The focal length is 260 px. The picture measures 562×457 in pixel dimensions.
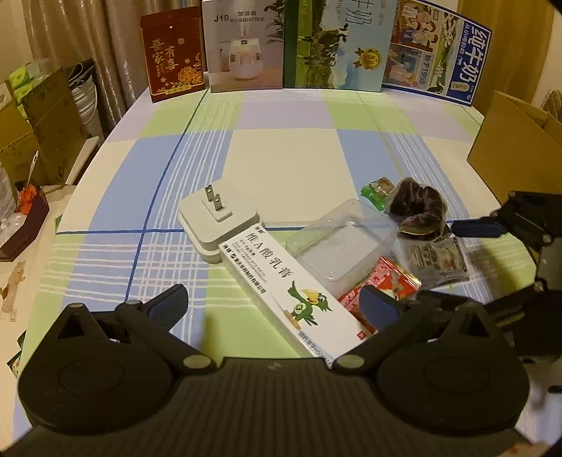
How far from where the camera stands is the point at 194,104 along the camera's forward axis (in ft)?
1.35

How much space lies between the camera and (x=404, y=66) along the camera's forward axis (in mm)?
443

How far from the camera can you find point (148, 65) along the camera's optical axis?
367 mm

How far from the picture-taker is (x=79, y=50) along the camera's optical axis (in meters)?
0.92

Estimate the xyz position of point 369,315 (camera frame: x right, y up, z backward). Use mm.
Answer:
(49, -48, -123)

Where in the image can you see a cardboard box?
[516,148]

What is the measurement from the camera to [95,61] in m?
0.95

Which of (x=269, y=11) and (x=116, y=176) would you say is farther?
(x=269, y=11)

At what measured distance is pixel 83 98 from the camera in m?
0.92

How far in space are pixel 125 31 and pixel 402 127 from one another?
4.565 feet

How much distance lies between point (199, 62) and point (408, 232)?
0.44m

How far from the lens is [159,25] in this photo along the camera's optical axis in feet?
1.05

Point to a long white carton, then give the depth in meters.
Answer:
(281, 278), 0.183 meters

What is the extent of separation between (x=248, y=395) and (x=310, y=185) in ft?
0.82

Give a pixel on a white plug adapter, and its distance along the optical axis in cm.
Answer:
[218, 221], 21.4 cm

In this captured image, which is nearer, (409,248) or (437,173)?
(409,248)

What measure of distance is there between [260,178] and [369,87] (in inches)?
13.69

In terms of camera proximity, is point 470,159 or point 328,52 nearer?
point 470,159

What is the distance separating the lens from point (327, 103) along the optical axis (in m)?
0.41

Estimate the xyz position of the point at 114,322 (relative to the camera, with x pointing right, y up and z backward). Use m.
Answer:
(-0.059, -0.037, -0.079)
